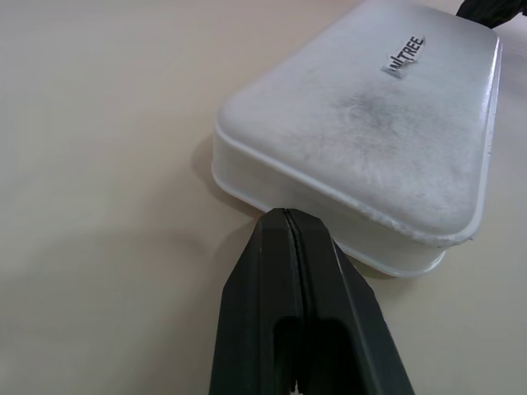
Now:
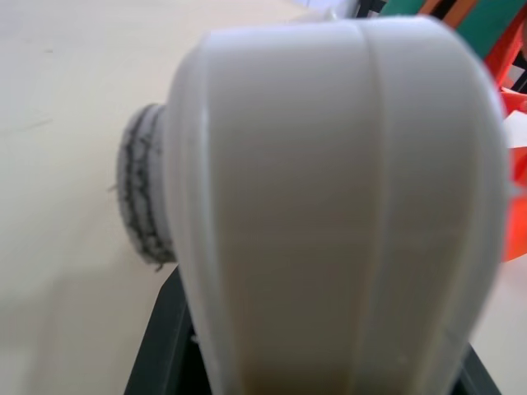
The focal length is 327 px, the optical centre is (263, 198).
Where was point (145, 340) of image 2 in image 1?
on the gripper
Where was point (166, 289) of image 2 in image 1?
on the gripper
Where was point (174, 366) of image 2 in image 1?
moved
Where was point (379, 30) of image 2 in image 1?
moved
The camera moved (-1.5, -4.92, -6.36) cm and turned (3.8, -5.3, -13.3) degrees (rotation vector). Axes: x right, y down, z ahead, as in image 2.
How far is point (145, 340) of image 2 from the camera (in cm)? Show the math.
Match in image 1: it moves with the camera, so can't triangulate
Estimated depth ~ 6.2 cm
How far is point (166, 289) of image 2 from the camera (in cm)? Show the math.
Match in image 1: it moves with the camera, so can't triangulate
Estimated depth ~ 7.1 cm
